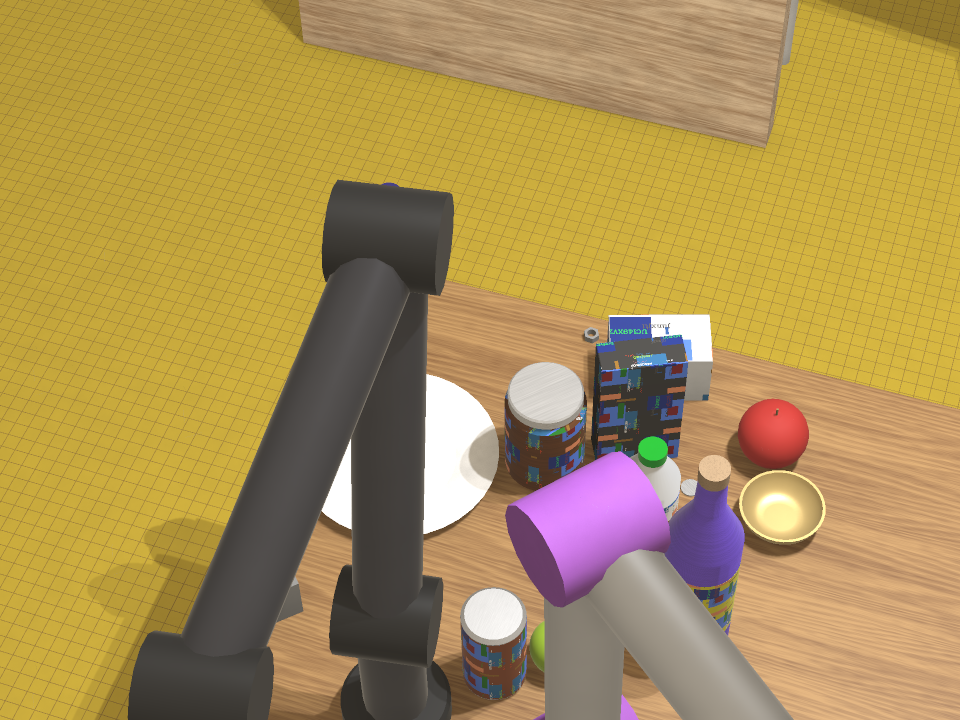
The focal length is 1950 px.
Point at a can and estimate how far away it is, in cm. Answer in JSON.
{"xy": [494, 643], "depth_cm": 191.6}
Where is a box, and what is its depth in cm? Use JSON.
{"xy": [638, 394], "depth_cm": 208.6}
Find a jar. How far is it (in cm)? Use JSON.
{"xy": [544, 424], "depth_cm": 206.4}
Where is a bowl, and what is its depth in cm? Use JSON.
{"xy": [782, 507], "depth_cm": 214.4}
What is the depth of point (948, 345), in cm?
323.9
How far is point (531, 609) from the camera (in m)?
2.076
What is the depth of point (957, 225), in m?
3.399
